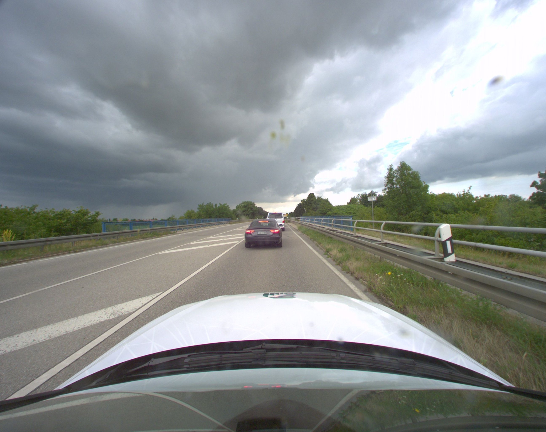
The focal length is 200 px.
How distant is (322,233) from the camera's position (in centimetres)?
1214

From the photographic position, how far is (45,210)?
533 inches

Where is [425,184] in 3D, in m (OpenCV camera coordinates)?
(10.48, -2.08, 14.39)

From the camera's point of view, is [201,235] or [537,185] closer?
[201,235]

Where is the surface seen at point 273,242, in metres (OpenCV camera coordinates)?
(-0.13, 1.24, 9.22)

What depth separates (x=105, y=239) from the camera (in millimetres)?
12046

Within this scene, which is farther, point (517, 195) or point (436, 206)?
point (517, 195)

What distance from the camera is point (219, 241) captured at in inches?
494

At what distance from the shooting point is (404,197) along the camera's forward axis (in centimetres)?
1248

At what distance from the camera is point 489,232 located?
25.3 feet

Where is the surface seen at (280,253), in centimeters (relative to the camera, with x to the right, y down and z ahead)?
(14, 157, 845)

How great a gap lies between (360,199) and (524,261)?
210 feet

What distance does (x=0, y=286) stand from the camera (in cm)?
477

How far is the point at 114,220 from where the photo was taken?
1707 centimetres

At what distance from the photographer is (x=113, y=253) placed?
908 centimetres

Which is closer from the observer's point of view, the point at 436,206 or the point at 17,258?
the point at 17,258

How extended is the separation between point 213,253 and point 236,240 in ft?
15.4

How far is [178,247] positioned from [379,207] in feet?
69.8

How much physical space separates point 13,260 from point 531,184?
45.1 metres

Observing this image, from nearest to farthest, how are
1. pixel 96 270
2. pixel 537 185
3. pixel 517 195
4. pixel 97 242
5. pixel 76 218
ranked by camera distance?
pixel 96 270
pixel 97 242
pixel 76 218
pixel 537 185
pixel 517 195

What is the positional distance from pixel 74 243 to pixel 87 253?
6.17 feet

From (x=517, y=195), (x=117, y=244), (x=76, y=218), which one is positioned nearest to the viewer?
(x=117, y=244)

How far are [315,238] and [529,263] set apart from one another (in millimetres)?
7656
